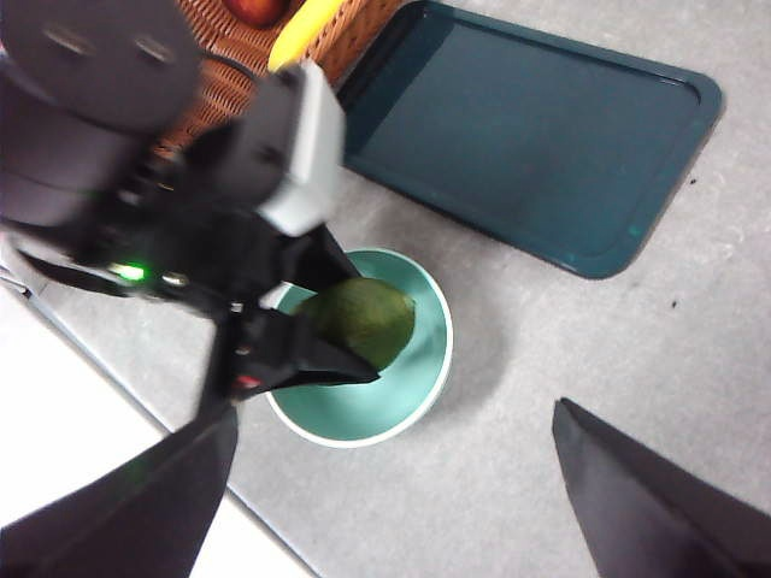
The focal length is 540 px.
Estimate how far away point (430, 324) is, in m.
0.347
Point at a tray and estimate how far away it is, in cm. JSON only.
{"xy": [529, 133], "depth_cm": 39.4}
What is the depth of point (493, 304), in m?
0.359
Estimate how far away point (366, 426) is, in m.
0.318
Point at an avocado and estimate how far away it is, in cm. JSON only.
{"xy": [358, 319], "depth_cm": 26.2}
